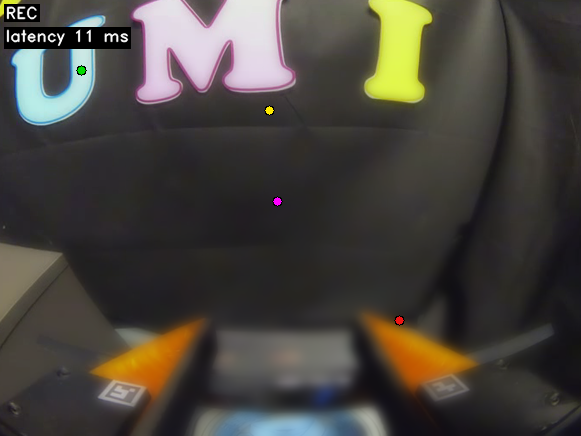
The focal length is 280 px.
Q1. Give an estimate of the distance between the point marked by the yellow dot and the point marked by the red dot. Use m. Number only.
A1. 0.826

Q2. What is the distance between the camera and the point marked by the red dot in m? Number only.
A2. 0.845

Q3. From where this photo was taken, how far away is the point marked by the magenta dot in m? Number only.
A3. 0.600

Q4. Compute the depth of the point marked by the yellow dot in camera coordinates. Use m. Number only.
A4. 0.498

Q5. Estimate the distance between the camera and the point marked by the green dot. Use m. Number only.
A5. 0.395

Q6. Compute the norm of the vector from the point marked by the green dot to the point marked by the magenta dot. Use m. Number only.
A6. 0.571

